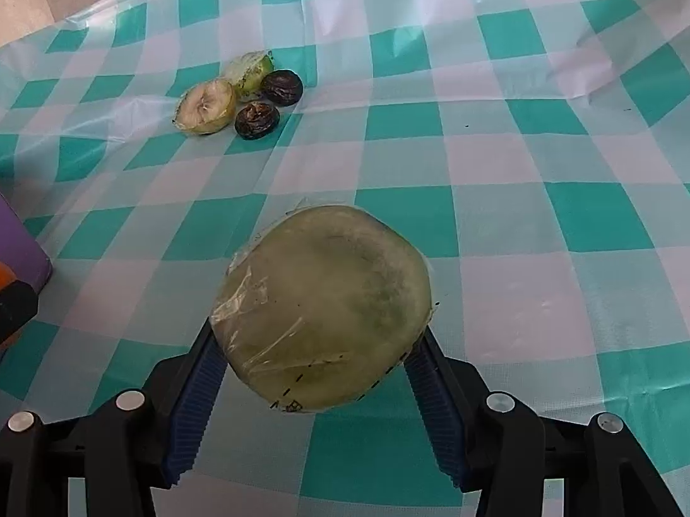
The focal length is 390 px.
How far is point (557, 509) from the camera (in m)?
0.087
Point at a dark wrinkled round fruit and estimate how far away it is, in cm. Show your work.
Location: (257, 117)
Opposite edges: (236, 131), (276, 108)
Size in pixels = sqrt((276 - 236)^2 + (131 - 108)^2) = 46 px
Physical size: about 3.8 cm
Distance = focal length * physical size / size in pixels = 390 * 3.8 / 46 = 32.2 cm
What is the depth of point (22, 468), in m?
0.047
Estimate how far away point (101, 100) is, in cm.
38.1
